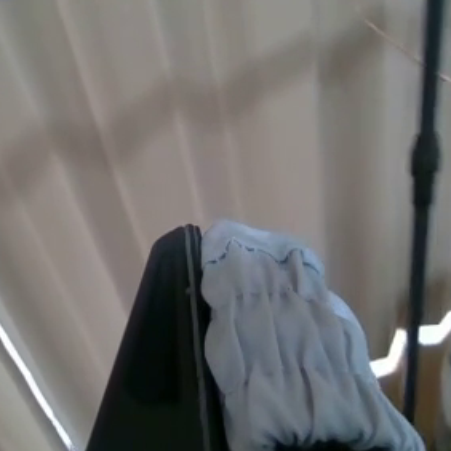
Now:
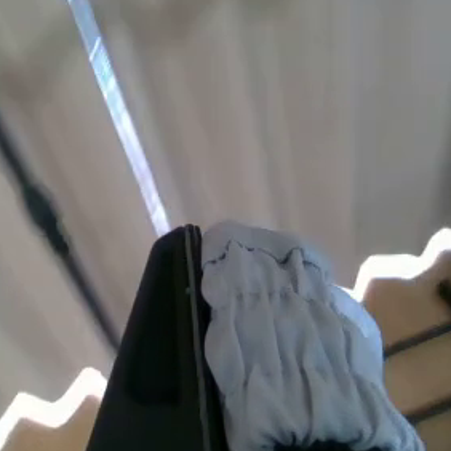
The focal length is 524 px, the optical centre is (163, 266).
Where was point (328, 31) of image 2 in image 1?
[176, 188]
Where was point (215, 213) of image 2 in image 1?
[87, 363]
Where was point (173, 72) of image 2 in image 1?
[18, 231]
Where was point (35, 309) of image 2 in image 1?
out of view
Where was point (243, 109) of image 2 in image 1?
[98, 263]
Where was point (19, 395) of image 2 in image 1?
out of view
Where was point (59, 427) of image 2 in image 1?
out of view
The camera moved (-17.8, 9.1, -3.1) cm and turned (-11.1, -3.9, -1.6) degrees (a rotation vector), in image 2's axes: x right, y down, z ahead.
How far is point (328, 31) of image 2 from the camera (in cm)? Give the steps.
Same point in image 1: (176, 188)
Lens distortion: small
Without the rotation = (176, 188) rotated by (11.1, 3.9, 1.6) degrees = (217, 80)
Shift in x = 217 - 328 = -111 px
Pixels from centre = 217 - 163 = 54 px
Depth = (focal length * move right - pixels from centre * move ahead) / shift = (524 * (-17.8) - 54 * (-3.1)) / (-111) = (-9327.2 - (-167.4)) / (-111) = -9159.8 / (-111) = 82.5 cm
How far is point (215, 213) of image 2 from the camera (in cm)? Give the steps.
Same point in image 1: (87, 363)
Lens distortion: small
Without the rotation = (87, 363) rotated by (11.1, 3.9, 1.6) degrees = (123, 258)
Shift in x = 123 - 215 = -92 px
Pixels from centre = 123 - 163 = -40 px
Depth = (focal length * move right - pixels from centre * move ahead) / shift = (524 * (-17.8) - (-40) * (-3.1)) / (-92) = (-9327.2 - 124) / (-92) = -9451.2 / (-92) = 102.7 cm
